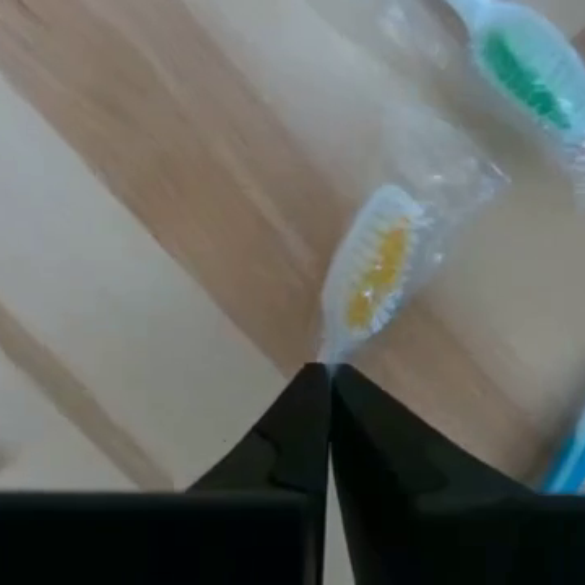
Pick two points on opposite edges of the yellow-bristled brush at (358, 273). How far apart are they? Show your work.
Physical size ≈ 1.8 cm
Edges: (333, 259), (404, 299)
Size in pixels = √((404 - 333)² + (299 - 259)²) = 81 px
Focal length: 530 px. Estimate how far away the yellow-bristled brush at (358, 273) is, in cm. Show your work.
Depth = focal length · physical size / size in pixels = 530 · 1.8 / 81 = 11.8 cm
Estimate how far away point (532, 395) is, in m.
0.117
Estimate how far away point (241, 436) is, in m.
0.118
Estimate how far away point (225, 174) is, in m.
0.111
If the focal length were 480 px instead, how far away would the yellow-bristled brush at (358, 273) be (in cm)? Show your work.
Depth = focal length · physical size / size in pixels = 480 · 1.8 / 81 = 10.7 cm
